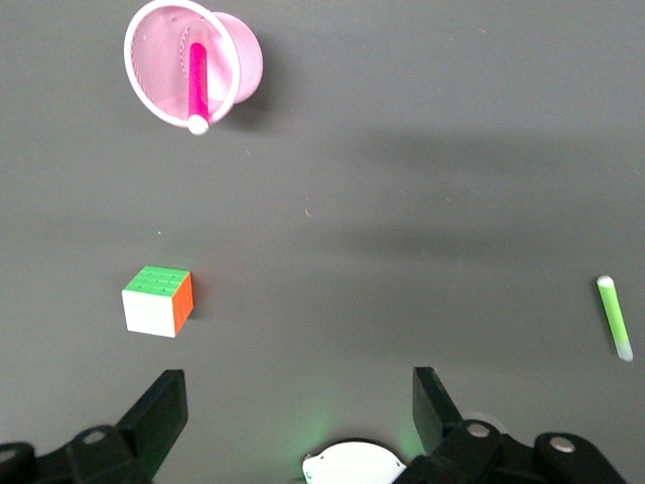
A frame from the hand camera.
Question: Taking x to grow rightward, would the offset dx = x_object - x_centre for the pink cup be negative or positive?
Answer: negative

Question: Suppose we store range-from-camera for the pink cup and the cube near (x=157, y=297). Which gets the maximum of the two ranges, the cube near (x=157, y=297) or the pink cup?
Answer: the cube

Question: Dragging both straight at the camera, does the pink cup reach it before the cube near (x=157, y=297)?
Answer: yes

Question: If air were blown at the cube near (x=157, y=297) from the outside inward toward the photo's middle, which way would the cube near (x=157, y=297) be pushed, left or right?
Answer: right

